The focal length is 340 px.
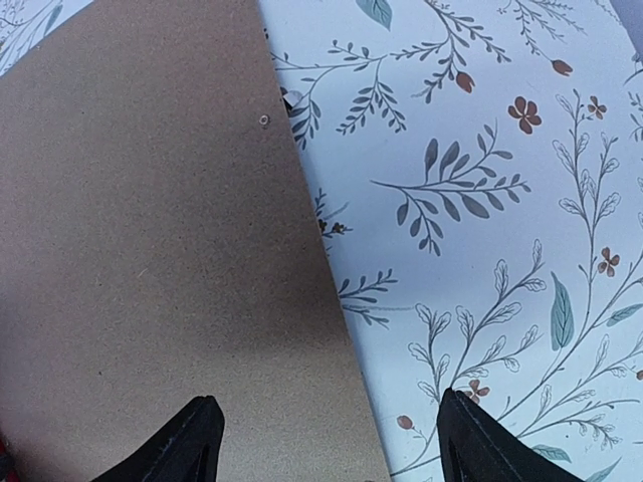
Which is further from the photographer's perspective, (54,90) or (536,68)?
(54,90)

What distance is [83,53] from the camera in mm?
159

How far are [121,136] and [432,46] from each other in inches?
6.24

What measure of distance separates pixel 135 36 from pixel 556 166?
231 mm

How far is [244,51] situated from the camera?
143 mm

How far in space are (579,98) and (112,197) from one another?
0.236 m

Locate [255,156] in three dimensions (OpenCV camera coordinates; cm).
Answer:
(-2.9, -3.5, 14.0)

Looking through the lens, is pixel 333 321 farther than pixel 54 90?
No

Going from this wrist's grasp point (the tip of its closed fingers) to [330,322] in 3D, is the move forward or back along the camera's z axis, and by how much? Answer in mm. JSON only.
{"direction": "forward", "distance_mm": 40}

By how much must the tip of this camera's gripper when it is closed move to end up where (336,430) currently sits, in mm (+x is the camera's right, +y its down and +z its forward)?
(4, 30, 38)

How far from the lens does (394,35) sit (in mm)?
137

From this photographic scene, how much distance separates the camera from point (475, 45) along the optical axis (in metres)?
0.132

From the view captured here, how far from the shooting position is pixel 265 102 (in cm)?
14.0

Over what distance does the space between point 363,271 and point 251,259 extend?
0.045 m

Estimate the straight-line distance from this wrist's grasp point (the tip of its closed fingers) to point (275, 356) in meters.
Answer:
0.047

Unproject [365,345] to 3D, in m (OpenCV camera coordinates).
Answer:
(0.017, 0.043, 0.134)

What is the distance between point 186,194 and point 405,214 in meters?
0.095

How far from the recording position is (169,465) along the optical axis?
62 millimetres

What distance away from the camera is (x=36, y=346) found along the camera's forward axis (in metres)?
0.154

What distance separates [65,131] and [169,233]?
104mm

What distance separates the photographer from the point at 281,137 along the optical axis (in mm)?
139

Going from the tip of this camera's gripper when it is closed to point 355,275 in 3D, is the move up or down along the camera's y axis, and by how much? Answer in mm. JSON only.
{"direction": "up", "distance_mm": 38}

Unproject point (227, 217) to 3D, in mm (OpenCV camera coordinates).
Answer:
(-40, -9, 140)

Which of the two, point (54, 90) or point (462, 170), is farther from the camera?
point (54, 90)

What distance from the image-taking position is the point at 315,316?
0.440 ft
